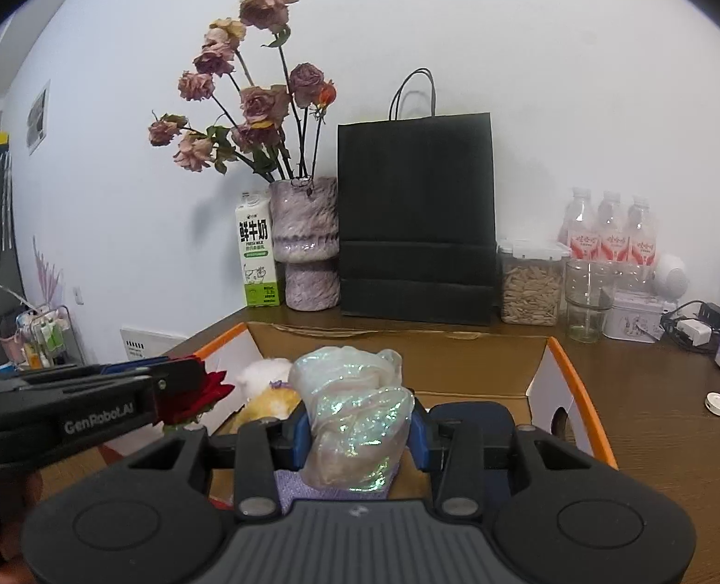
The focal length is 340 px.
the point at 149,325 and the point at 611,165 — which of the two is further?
the point at 149,325

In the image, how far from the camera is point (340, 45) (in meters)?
0.562

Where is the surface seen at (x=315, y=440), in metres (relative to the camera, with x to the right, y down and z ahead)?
(-0.015, 0.050, 0.107)

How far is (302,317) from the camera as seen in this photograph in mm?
601

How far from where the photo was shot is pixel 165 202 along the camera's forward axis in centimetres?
83.0

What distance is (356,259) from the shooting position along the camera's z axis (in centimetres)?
56.1

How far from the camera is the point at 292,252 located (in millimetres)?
585

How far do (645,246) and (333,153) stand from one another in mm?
599

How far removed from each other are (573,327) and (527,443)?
45.4 centimetres

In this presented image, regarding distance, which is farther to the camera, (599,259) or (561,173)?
(561,173)

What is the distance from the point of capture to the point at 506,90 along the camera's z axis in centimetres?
49.3

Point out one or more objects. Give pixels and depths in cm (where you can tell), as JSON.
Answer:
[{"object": "crumpled iridescent plastic bag", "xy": [360, 420], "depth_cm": 11.1}, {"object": "open cardboard box", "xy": [457, 356], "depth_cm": 31.6}, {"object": "empty glass", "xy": [587, 300]}]

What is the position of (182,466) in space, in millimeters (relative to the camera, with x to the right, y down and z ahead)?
(-40, 38, 63)

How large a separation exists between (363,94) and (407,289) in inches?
15.11

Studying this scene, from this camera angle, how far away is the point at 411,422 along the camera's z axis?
111 mm

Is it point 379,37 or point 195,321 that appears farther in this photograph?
point 195,321

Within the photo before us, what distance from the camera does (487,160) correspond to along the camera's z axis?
1.446 ft

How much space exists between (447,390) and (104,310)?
1355mm
